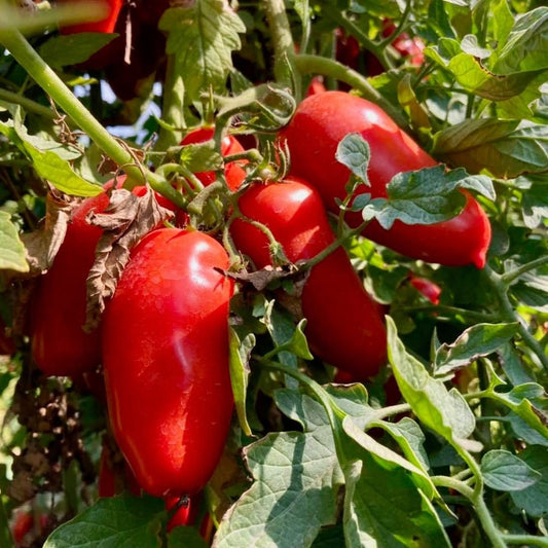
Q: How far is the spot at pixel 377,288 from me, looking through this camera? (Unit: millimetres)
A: approximately 665 millimetres
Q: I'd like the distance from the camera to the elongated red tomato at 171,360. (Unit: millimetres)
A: approximately 485 millimetres
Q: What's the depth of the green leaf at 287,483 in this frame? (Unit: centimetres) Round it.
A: approximately 48 centimetres
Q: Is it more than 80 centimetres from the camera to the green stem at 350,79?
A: no
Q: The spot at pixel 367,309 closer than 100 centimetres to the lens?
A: yes
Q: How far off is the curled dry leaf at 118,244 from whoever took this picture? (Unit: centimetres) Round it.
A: approximately 51 centimetres
